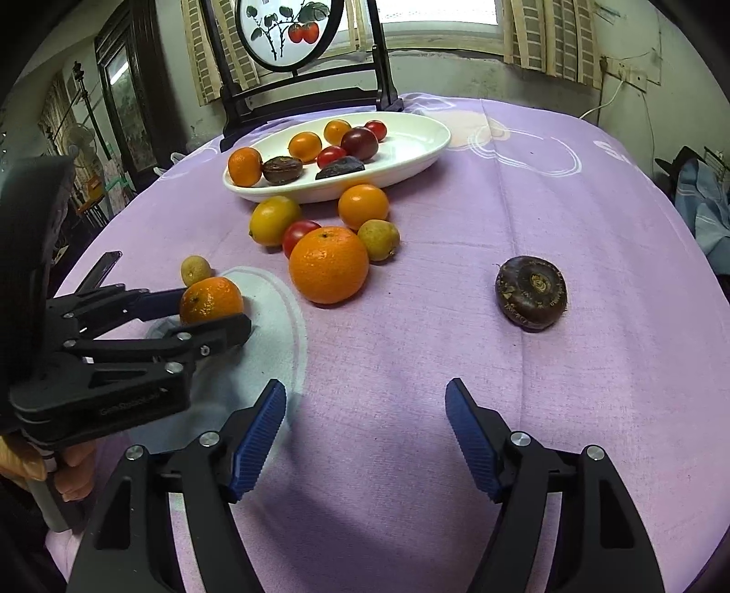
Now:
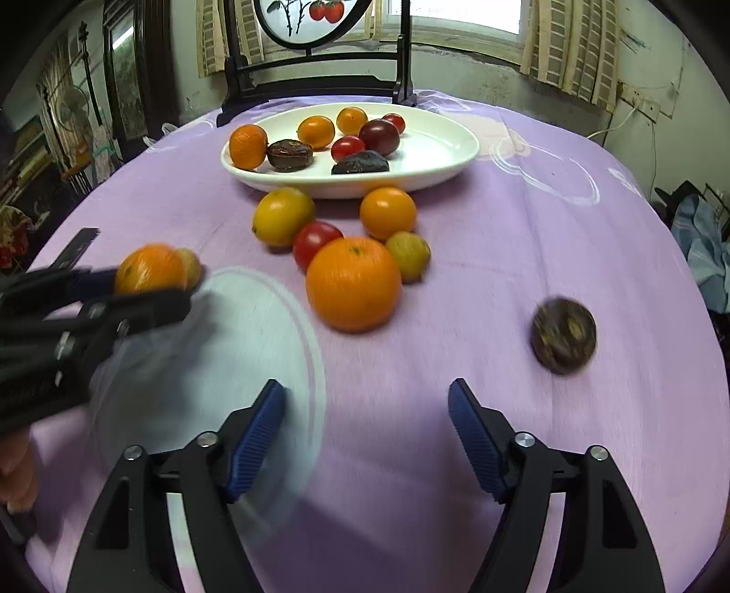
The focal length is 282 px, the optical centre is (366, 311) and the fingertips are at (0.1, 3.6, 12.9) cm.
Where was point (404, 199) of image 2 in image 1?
[375, 192]
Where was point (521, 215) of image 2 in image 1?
[494, 193]
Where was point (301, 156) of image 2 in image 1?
[292, 169]
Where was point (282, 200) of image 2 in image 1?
[271, 206]
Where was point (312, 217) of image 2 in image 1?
[298, 218]
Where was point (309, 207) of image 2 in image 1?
[295, 210]
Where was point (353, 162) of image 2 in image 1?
[331, 168]
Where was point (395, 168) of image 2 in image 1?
[371, 167]
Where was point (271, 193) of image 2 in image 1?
[263, 202]
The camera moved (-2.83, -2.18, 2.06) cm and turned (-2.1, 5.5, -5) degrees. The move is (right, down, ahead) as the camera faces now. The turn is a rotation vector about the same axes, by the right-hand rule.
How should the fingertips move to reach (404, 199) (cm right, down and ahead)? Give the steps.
Same point in image 1: (375, 192)
Lens distortion: small
Without the rotation = (375, 192) rotated by (2.1, -5.5, 5) degrees = (359, 180)
Shift in x = 359 - 404 = -45 px
Pixels from centre = 359 - 366 = -7 px
Depth = (focal length * move right - pixels from centre * move ahead) / shift = (282 * (-2.83) - (-7) * 2.06) / (-45) = (-798.06 - (-14.42)) / (-45) = -783.64 / (-45) = 17.4 cm
Right of the camera: about 2.5 cm
Down from the camera: about -7.4 cm
From the fingertips = (right, down, depth) - fingertips = (2.5, -7.4, 17.4) - (0.1, 3.6, 12.9) = (2.4, -11.0, 4.5) cm
Between the fingers? no
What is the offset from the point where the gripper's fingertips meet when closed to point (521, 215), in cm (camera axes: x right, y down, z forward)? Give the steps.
Same point in image 1: (494, 193)
Lens distortion: too large to triangulate
Depth: about 19.9 cm
Right of the camera: about 12.9 cm
Down from the camera: about -8.0 cm
From the fingertips = (right, down, depth) - fingertips = (12.9, -8.0, 19.9) - (0.1, 3.6, 12.9) = (12.8, -11.6, 7.0) cm
Between the fingers? no
